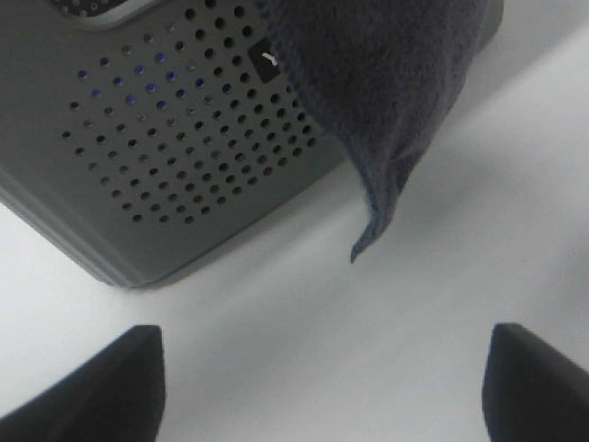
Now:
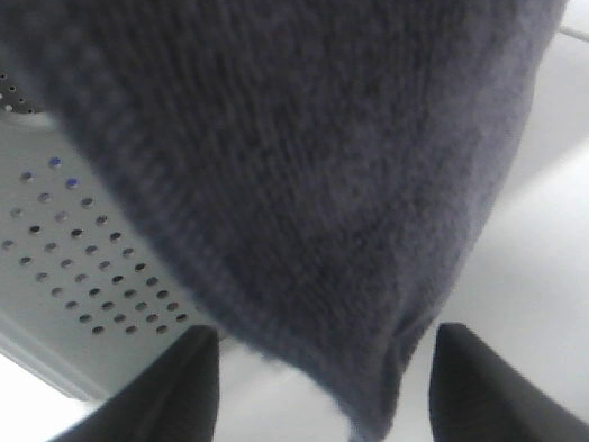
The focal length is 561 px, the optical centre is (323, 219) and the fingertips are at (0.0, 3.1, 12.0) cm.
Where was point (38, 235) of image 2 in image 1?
[109, 132]
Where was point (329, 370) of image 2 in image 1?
[355, 145]
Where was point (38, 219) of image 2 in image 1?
[110, 116]
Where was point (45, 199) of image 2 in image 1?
[119, 95]
